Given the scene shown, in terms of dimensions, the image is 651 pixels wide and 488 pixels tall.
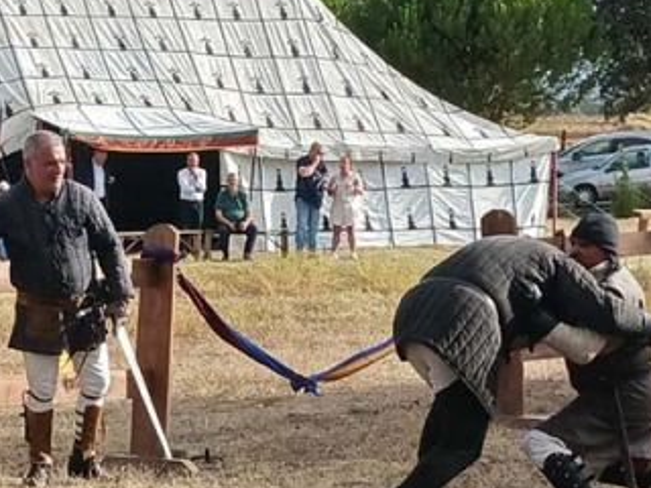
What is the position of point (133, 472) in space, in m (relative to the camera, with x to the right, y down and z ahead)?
(-0.97, 1.16, 9.56)

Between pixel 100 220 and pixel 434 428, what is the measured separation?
2.08m

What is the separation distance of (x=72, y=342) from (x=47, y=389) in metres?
0.28

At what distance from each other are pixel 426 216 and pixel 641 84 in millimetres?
29659

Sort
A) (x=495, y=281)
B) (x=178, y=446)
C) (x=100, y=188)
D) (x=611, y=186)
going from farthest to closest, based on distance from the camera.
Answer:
(x=611, y=186), (x=100, y=188), (x=178, y=446), (x=495, y=281)

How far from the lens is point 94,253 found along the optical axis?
30.1 ft

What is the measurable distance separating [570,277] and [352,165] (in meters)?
22.2

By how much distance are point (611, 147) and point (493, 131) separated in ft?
35.1

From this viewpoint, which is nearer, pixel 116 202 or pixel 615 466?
pixel 615 466

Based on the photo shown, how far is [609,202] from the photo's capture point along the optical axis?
4026cm

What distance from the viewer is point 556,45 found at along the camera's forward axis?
51926 millimetres

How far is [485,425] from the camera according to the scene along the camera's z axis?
26.1 feet

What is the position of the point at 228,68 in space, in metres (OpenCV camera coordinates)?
(-1.61, -2.93, 31.76)

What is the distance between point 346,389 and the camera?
1339cm

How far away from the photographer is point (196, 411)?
1213 cm

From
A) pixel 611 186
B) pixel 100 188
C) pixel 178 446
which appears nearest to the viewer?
pixel 178 446

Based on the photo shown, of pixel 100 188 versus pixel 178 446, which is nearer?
pixel 178 446

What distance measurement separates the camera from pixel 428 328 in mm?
7723

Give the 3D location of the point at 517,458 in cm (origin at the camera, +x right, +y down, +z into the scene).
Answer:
(101, 113, 1009)

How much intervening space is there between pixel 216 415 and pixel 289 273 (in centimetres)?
960

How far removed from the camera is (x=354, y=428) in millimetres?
11320

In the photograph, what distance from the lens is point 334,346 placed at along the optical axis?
1602 cm

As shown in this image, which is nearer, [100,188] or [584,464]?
[584,464]
